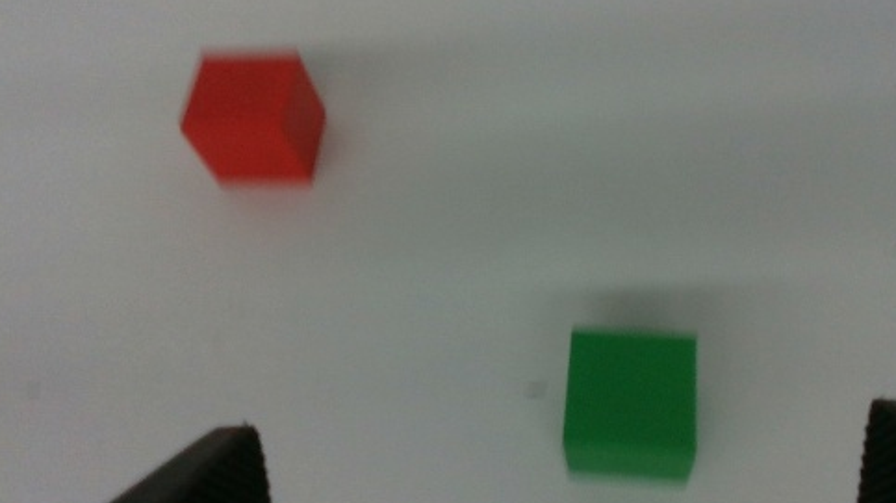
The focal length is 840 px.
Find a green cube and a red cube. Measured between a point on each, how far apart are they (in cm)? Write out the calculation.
Green cube: at (631, 399), depth ≈ 30.6 cm
Red cube: at (253, 117), depth ≈ 39.0 cm
Offset across the image ≈ 20.3 cm
Depth offset = 39.0 − 30.6 = 8.4 cm
Distance = √(offset across the image² + depth offset²) = √(20.3² + 8.4²) = 22.0 cm
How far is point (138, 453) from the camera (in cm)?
37.8
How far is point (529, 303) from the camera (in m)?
0.39
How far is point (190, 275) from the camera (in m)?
0.42
